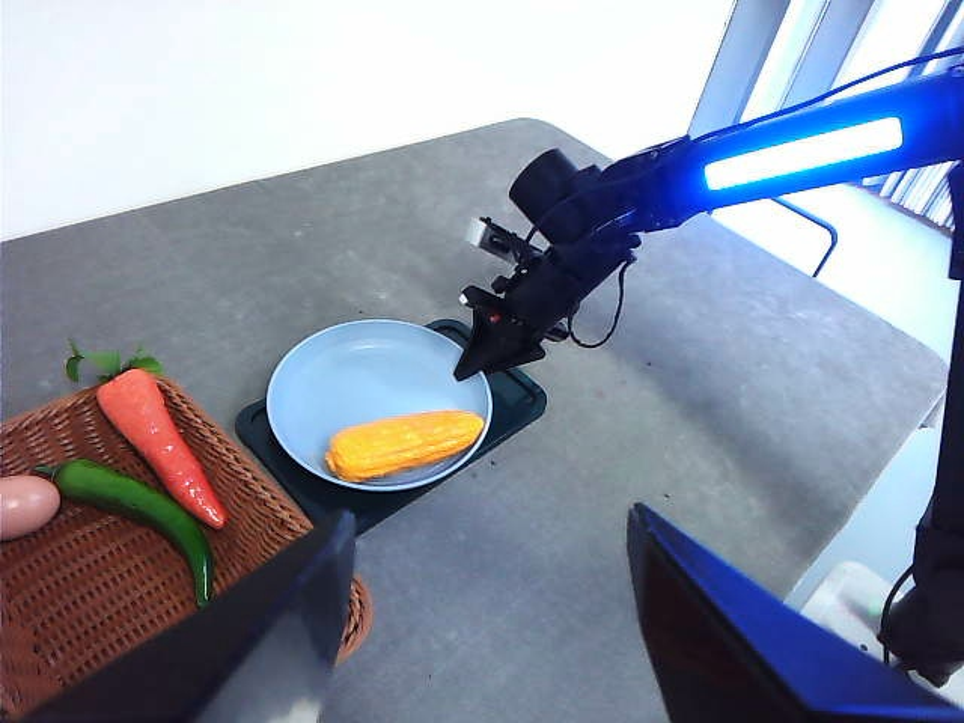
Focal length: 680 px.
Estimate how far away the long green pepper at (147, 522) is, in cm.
51.1
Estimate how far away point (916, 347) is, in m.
0.912
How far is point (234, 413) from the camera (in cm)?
61.8
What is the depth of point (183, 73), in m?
0.758
